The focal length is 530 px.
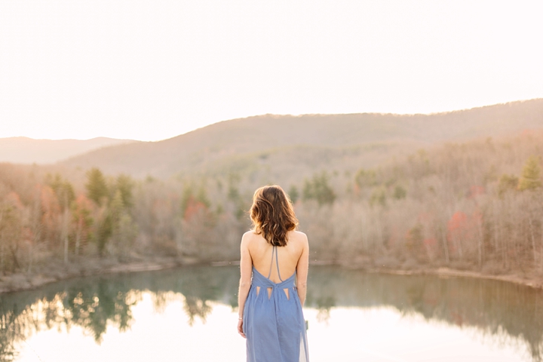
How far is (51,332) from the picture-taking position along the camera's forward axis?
19312 mm

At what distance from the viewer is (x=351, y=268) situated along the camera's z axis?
1363 inches

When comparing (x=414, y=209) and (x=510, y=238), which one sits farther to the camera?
(x=414, y=209)

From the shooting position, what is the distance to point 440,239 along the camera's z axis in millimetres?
33344

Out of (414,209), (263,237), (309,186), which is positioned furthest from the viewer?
(309,186)

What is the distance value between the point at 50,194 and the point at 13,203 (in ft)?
16.4

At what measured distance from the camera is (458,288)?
26484 millimetres

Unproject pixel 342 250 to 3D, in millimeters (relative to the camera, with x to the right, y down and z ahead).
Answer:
(4910, 4858, 37062)

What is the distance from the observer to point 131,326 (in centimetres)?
2030

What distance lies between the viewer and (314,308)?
23125mm

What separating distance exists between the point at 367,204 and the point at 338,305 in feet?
59.4

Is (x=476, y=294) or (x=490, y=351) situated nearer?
(x=490, y=351)

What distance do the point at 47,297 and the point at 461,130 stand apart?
61.4 metres

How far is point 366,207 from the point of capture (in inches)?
1566

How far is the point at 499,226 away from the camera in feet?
100

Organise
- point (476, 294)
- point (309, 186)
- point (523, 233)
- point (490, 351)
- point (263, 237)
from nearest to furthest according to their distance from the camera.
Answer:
point (263, 237), point (490, 351), point (476, 294), point (523, 233), point (309, 186)

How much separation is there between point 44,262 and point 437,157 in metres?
36.5

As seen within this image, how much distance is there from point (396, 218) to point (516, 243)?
9087 millimetres

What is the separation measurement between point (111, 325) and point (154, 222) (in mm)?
20767

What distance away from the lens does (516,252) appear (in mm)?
29328

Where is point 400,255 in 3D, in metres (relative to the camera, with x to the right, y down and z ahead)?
(8.35, 4.82, 34.56)

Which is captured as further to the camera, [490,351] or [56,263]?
[56,263]

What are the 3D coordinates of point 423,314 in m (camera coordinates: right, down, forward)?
(6.16, 5.42, 21.56)
